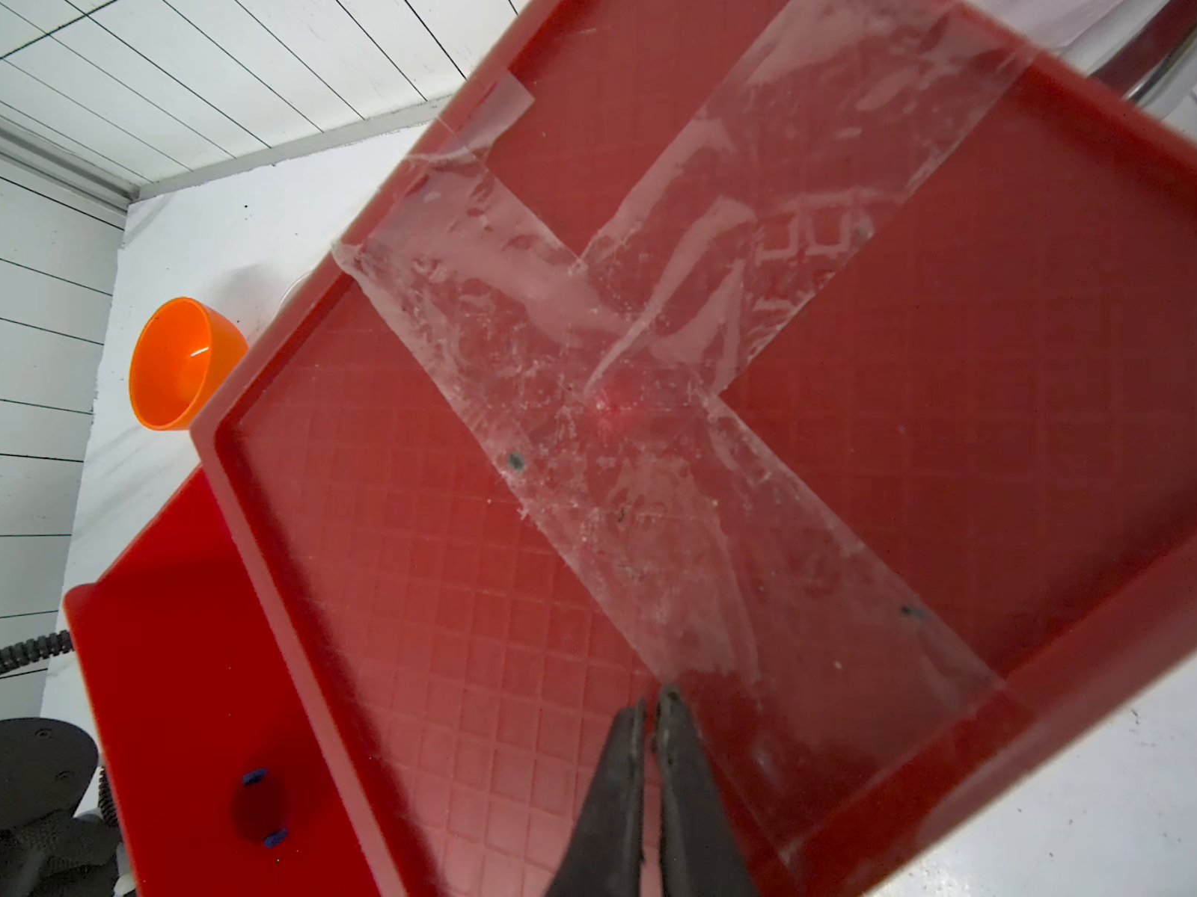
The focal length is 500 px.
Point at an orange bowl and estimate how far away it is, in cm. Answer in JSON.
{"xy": [191, 347], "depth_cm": 47.5}
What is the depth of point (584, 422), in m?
0.110
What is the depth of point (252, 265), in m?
0.536
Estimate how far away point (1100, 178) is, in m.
0.084
